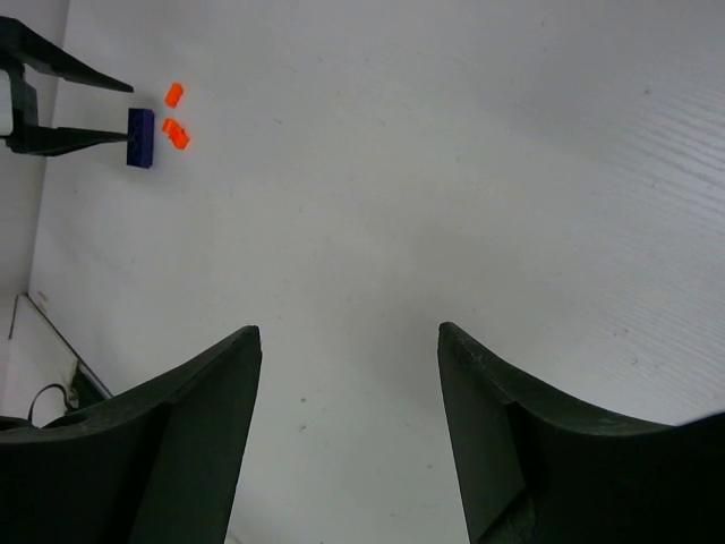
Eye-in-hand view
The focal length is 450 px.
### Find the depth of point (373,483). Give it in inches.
About 14.9 in from the camera.

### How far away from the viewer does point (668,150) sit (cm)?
24.6 cm or so.

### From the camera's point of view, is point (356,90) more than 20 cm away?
yes

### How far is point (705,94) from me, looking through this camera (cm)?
Close to 23.5 cm.

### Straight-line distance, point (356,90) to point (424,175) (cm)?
I get 9.0 cm.

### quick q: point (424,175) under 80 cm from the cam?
yes

